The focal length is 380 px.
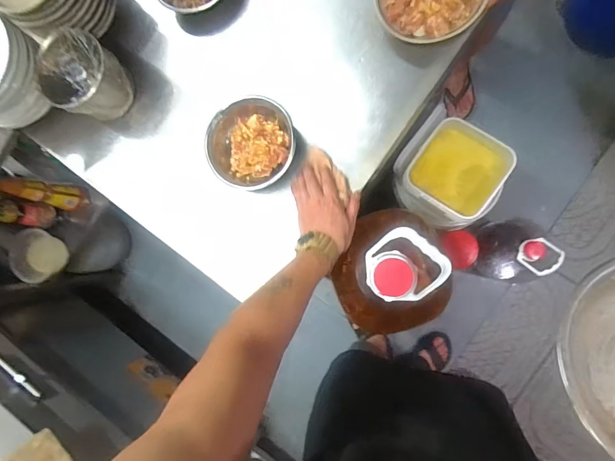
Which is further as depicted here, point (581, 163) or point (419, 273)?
point (581, 163)

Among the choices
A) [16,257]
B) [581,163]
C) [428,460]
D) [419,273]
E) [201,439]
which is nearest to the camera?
[201,439]

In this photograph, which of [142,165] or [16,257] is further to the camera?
[16,257]

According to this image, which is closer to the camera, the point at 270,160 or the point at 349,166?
the point at 270,160

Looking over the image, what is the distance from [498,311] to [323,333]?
64.8 cm

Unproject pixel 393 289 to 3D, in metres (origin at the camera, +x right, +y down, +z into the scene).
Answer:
(0.145, 0.099, 0.634)

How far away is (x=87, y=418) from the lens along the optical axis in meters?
0.97

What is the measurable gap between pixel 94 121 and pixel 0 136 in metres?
0.20

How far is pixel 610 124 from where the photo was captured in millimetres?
1322

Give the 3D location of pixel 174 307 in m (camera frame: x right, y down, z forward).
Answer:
(-0.587, 0.337, 1.658)

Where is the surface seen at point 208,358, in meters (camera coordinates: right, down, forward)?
(-0.108, 0.139, 0.412)

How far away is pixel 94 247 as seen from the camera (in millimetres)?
1328

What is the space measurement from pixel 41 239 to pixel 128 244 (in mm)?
400

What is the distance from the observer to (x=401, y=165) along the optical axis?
95.2cm

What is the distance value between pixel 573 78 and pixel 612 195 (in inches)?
17.37

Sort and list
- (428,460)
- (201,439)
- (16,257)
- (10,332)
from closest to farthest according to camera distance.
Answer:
(201,439) < (428,460) < (10,332) < (16,257)

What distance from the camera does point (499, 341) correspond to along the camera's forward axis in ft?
4.51

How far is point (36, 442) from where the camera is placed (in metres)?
0.72

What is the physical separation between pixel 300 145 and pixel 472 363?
111.5 cm

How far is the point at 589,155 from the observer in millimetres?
1374

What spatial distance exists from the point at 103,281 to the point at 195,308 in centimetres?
40.9

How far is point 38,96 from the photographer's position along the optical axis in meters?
0.77

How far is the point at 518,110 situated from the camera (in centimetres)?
147.7
